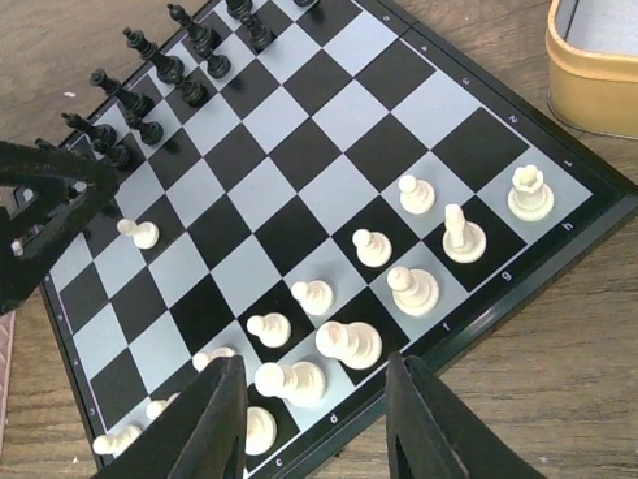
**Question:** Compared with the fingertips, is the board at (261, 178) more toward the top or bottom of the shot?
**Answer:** The board at (261, 178) is nearer the top of the shot than the fingertips.

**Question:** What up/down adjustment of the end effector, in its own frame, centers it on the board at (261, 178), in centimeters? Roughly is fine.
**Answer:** The TCP, moving up or down in the end effector's frame to center on the board at (261, 178), needs to go 3 centimeters down.

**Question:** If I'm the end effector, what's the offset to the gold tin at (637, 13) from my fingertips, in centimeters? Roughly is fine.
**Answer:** Should be 15 centimeters right, 5 centimeters up and 18 centimeters forward.

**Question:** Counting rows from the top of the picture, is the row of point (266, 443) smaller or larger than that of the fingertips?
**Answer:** The row number is larger for point (266, 443).

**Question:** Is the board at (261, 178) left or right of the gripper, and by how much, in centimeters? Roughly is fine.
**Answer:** 3 centimeters left, roughly.

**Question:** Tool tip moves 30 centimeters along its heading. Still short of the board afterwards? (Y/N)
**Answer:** N

